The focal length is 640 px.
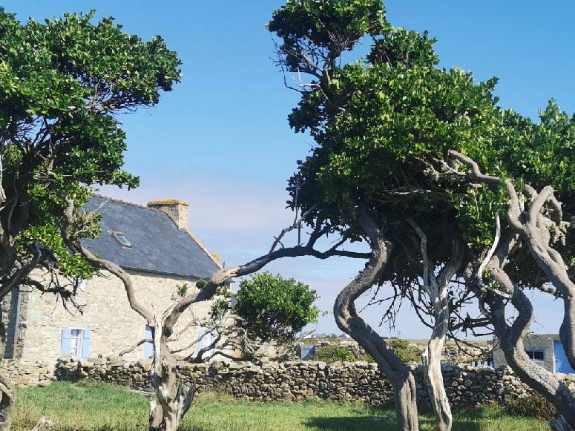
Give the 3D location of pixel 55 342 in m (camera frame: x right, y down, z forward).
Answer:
(-8.90, 4.91, 24.93)

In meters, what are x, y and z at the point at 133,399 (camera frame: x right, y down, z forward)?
(-4.66, 5.63, 19.49)

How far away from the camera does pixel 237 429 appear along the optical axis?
1357 cm

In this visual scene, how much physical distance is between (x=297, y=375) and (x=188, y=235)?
14.7 meters

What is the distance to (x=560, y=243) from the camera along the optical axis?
11.1m

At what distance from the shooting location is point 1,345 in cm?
1139

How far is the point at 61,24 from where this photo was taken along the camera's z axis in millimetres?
11050

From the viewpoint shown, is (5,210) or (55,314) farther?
(55,314)

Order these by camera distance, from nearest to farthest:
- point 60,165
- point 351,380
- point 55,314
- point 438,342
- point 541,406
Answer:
1. point 438,342
2. point 60,165
3. point 541,406
4. point 351,380
5. point 55,314

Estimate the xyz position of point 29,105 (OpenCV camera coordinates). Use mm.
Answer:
(-3736, -1584, 9630)

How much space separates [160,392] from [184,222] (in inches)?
988

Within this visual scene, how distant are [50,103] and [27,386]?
582 inches

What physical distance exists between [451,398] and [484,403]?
37.6 inches

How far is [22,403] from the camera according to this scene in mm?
16164

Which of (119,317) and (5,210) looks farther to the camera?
(119,317)

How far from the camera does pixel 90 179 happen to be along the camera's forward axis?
1094cm

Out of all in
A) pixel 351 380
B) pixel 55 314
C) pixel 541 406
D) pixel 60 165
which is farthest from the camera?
pixel 55 314

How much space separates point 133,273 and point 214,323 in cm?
1476

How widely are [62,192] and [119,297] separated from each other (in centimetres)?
1684

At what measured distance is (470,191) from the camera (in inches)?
371

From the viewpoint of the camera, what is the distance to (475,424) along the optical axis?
15.0 m

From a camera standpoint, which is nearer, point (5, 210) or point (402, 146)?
point (402, 146)

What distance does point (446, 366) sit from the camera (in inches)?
739
